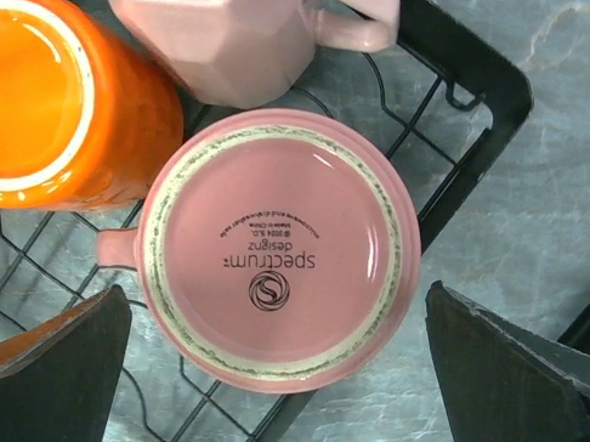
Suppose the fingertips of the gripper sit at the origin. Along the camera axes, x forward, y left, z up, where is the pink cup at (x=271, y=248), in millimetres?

(6, 1, 14)

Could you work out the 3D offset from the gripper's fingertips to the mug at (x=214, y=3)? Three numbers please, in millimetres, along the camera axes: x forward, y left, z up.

(11, 19, 89)

